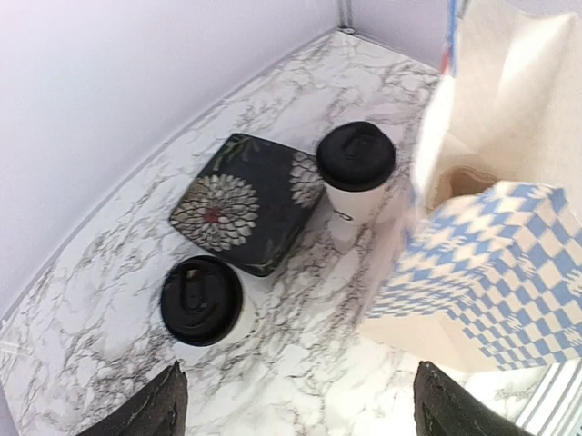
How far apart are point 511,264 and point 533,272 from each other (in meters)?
0.016

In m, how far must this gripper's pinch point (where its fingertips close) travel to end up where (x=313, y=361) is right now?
0.264

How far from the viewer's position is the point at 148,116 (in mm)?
508

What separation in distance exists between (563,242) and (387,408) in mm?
271

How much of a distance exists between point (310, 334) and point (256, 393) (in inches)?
3.84

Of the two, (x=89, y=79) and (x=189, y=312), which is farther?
(x=89, y=79)

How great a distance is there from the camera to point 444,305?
236 mm

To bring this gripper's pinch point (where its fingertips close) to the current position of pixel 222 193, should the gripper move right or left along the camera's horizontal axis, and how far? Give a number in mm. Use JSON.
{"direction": "left", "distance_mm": 113}

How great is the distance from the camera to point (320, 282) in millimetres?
376

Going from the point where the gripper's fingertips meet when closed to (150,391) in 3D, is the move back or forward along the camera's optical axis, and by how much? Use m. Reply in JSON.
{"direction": "back", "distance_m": 0.020}

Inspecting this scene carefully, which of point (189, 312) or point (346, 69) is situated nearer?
point (189, 312)

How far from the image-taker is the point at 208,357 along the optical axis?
35.5 centimetres

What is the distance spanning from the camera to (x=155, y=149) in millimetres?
550

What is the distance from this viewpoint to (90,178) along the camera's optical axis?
1.598ft

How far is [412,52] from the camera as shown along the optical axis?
1.993 feet

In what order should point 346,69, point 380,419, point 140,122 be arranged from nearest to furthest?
point 380,419, point 140,122, point 346,69

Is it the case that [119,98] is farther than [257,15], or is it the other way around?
[257,15]

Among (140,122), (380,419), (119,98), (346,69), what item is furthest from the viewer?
(346,69)

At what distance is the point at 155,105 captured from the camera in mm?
503

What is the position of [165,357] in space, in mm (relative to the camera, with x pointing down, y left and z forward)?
(179, 176, 361)

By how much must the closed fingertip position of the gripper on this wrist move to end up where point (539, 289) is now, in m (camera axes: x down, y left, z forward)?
(-0.016, -0.138, 0.042)

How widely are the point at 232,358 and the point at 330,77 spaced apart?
52.0 cm

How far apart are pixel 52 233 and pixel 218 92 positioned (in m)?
0.450

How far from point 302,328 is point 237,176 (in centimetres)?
24.6

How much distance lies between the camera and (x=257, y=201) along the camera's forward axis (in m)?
0.436

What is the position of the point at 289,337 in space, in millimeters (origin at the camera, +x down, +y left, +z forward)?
(135, 9, 351)

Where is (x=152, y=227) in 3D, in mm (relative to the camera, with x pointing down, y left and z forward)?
(5, 235, 463)
